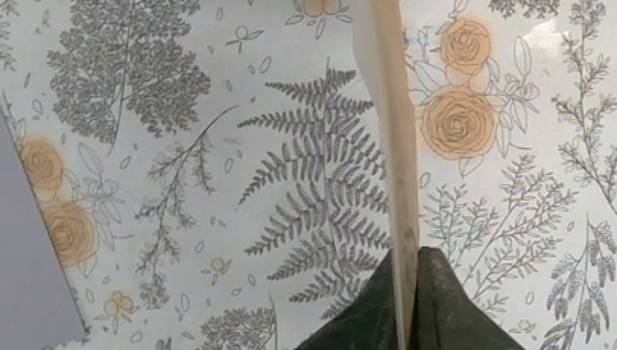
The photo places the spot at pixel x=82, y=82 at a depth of 38.8 cm.
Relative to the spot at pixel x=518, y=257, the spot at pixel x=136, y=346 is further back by 6.3 cm.
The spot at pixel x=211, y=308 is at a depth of 39.8 cm.
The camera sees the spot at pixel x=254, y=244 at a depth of 38.4 cm.
